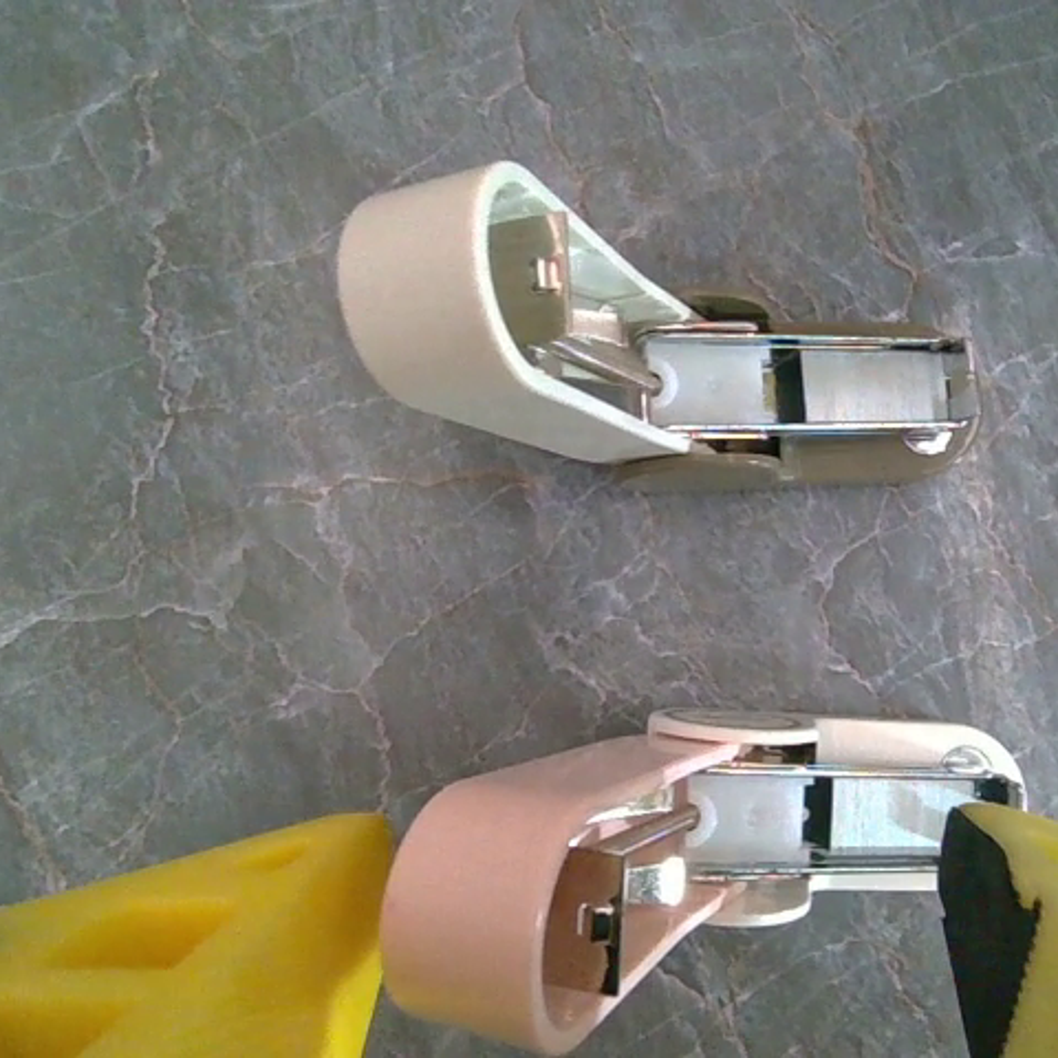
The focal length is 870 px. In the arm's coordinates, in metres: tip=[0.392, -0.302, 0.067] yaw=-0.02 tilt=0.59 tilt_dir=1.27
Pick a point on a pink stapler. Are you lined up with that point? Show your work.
Pink stapler: at (699, 847)
Where the gripper would land: (660, 844)
Gap right in the image ≈ 0.009 m
Gap up in the image ≈ -0.006 m
Image right, in the arm's axes = (cos(yaw), sin(yaw)) = (cos(-0.02), sin(-0.02)) = (1.000, -0.020)
Image up, in the arm's axes = (-sin(yaw), cos(yaw)) = (0.020, 1.000)
Move = gap right × image right + gap up × image up = 0.009 × (1.000, -0.020) + (-0.006) × (0.020, 1.000) = (0.009, -0.006) m
New position = tip + move = (0.392, -0.302) + (0.009, -0.006) = (0.401, -0.308) m
Length of the move = √(0.009² + (-0.006)²) = 0.011 m
Lined up (within 0.02 m)? 0.011 < 0.02, so yes
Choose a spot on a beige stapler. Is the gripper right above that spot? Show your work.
Beige stapler: at (646, 355)
Where the gripper would land: (660, 844)
Gap right in the image ≈ 0.003 m
Gap up in the image ≈ 0.064 m
Image right, in the arm's axes = (cos(yaw), sin(yaw)) = (cos(-0.02), sin(-0.02)) = (1.000, -0.020)
Image up, in the arm's axes = (-sin(yaw), cos(yaw)) = (0.020, 1.000)
Move = gap right × image right + gap up × image up = 0.003 × (1.000, -0.020) + 0.064 × (0.020, 1.000) = (0.004, 0.064) m
New position = tip + move = (0.392, -0.302) + (0.004, 0.064) = (0.396, -0.238) m
Length of the move = √(0.004² + 0.064²) = 0.064 m
Lined up (within 0.02 m)? 0.064 ≥ 0.02, so no
